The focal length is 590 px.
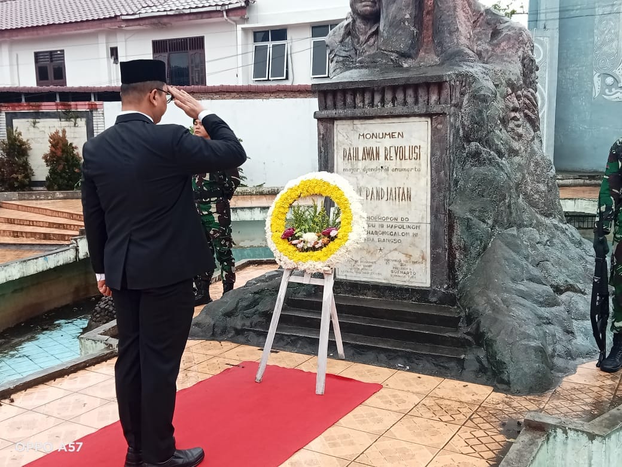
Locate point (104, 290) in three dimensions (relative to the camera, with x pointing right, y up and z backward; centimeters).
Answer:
(-109, -30, -309)

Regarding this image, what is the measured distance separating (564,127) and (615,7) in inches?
135

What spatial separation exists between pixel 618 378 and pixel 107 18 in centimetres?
1938

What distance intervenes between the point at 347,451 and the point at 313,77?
53.4 ft

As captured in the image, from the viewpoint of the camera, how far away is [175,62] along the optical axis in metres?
19.8

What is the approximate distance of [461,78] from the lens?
4805mm

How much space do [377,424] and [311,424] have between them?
40cm

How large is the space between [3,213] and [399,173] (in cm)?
1097

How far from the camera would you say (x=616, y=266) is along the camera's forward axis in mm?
4285

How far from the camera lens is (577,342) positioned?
186 inches

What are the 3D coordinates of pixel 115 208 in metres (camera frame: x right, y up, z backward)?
(-0.96, 0.12, -2.87)

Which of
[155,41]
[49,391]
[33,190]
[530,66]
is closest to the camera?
[49,391]

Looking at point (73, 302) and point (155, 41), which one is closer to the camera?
point (73, 302)

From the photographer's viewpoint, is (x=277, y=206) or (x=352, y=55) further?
(x=352, y=55)

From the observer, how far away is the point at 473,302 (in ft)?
15.2

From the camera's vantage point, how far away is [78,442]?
3402mm

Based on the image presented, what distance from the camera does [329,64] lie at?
6105mm

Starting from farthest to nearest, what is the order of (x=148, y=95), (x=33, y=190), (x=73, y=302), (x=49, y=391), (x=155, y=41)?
(x=155, y=41), (x=33, y=190), (x=73, y=302), (x=49, y=391), (x=148, y=95)

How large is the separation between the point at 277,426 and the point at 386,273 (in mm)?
2009

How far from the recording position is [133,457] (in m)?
2.99

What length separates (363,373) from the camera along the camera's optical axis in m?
4.45

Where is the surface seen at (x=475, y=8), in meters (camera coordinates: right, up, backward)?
(1.62, 2.21, -5.77)

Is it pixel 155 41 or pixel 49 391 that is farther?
pixel 155 41
